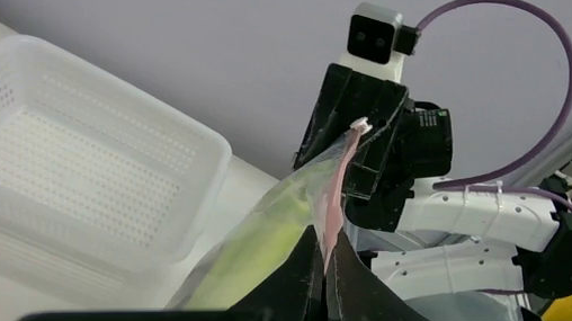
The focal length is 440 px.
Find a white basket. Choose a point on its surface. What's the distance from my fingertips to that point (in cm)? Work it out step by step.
Where the fingertips would meet: pixel (324, 236), depth ≈ 14.9 cm
White basket: pixel (80, 167), depth ≈ 65.7 cm
Forward = object depth - fingertip depth = 65.7 - 14.9 = 50.8 cm
Right of the fingertips ≈ -36.4 cm
Down from the fingertips ≈ -3.8 cm
Distance = √(forward² + right² + down²) = √(50.8² + (-36.4)² + (-3.8)²) = 62.6 cm
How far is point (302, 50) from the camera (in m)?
0.761
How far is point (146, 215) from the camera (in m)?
0.665
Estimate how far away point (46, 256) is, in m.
0.549
